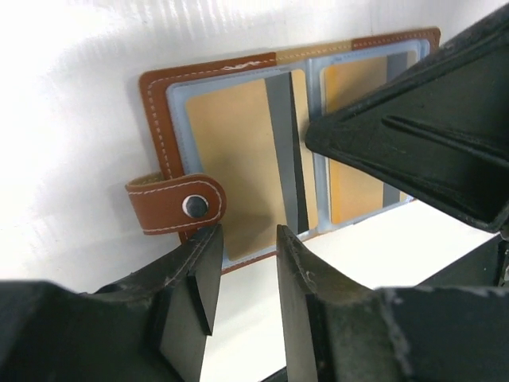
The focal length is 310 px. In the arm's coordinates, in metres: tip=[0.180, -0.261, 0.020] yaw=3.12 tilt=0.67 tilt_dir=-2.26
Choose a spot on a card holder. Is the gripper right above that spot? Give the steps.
Card holder: at (228, 119)
Spot straight below the gripper: (241, 224)
Gap right in the image ≈ -0.005 m
Gap up in the image ≈ 0.051 m
Image right, in the arm's axes = (cos(yaw), sin(yaw)) = (cos(3.12), sin(3.12)) = (-1.000, 0.022)
Image up, in the arm's axes = (-sin(yaw), cos(yaw)) = (-0.022, -1.000)
Move = gap right × image right + gap up × image up = -0.005 × (-1.000, 0.022) + 0.051 × (-0.022, -1.000) = (0.004, -0.051) m
Target = tip + move = (0.180, -0.261) + (0.004, -0.051) = (0.184, -0.312) m
Length of the move = √(0.004² + (-0.051)²) = 0.051 m
Lined up (within 0.02 m)? 0.051 ≥ 0.02, so no
